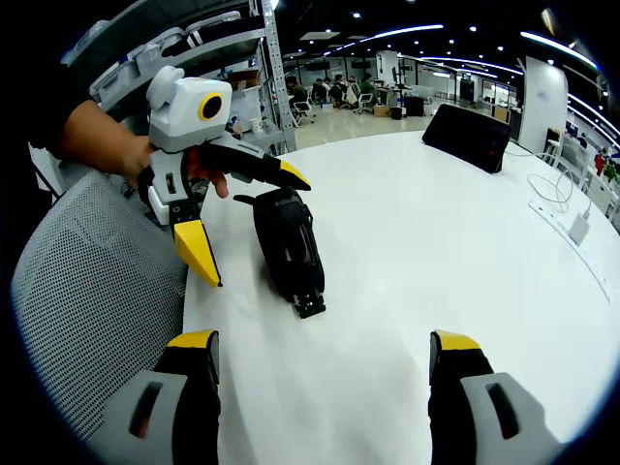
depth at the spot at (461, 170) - 339 millimetres.
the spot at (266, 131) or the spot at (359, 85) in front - The spot at (266, 131).
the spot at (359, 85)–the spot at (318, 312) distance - 5815 millimetres.
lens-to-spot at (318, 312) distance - 173 millimetres.
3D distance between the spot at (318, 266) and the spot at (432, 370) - 116 millimetres.
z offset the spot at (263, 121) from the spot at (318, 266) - 1034 millimetres.
